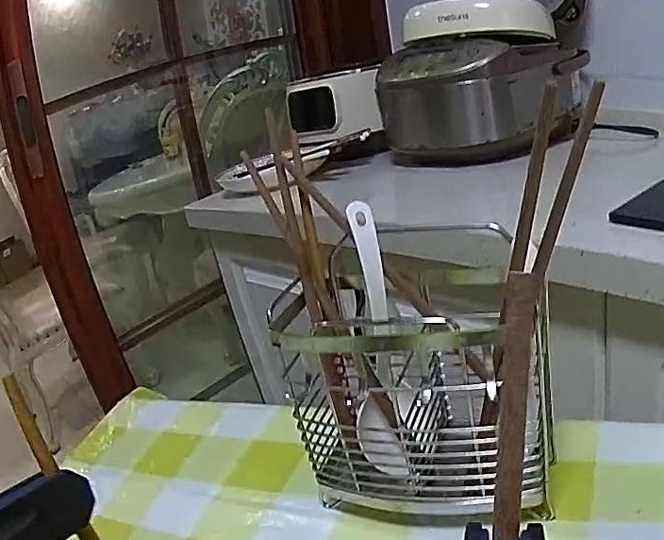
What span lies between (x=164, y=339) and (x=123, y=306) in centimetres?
12.6

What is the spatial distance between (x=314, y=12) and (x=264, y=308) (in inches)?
28.73

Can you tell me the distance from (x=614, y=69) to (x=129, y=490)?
99.7 centimetres

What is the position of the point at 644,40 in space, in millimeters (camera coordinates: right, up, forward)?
(506, 437, 869)

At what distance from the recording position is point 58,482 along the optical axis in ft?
0.513

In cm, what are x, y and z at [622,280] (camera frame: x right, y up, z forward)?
(23.8, -0.3, 44.1)

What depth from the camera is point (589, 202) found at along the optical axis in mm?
576

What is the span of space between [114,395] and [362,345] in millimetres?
972

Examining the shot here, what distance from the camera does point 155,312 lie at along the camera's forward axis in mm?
1221

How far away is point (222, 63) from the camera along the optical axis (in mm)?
1223

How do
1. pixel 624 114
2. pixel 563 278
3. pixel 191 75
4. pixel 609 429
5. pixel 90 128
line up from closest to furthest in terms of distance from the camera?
1. pixel 609 429
2. pixel 563 278
3. pixel 624 114
4. pixel 90 128
5. pixel 191 75

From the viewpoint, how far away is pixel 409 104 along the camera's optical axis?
2.748ft

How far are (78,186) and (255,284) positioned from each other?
42.2 centimetres

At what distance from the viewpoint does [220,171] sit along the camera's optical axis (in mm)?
1272

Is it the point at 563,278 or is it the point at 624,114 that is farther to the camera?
the point at 624,114

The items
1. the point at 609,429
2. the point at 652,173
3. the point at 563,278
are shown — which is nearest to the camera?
the point at 609,429

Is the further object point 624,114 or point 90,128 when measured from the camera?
point 90,128

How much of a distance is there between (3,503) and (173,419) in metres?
0.425

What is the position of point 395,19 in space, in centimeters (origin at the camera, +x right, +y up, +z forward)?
(11.2, 59.8, 129.5)

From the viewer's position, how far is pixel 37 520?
0.143 meters

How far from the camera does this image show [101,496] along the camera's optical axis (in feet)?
1.542

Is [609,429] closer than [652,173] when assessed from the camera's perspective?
Yes

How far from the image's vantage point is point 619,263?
0.439 m
